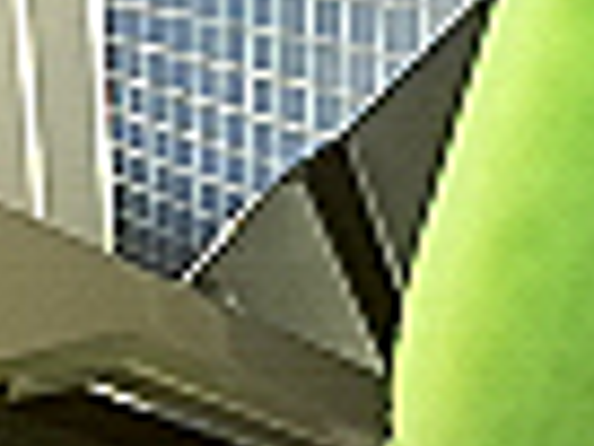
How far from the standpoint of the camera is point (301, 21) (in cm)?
86.3

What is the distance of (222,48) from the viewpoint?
97.7 centimetres

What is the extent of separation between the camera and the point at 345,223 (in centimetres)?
51.4

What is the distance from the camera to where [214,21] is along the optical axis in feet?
3.208

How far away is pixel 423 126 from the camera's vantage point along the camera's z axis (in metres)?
0.466

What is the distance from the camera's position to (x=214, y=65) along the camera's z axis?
99.8cm

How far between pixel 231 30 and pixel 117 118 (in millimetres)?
308

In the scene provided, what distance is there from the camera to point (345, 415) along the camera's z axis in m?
0.269

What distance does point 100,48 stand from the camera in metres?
1.184

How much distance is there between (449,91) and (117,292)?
0.261 meters

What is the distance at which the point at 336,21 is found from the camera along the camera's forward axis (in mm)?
826

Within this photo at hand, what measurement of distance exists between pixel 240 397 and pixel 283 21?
691 mm

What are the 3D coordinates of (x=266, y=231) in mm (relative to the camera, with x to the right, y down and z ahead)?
(-19, 6, 549)

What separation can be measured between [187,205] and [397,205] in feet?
2.146

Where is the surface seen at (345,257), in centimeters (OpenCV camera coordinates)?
(3.3, 2.3, 50.5)

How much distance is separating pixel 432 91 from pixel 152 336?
0.267 meters

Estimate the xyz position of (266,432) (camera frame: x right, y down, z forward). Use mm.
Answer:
(-9, 70, 263)

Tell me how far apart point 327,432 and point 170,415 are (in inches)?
2.02
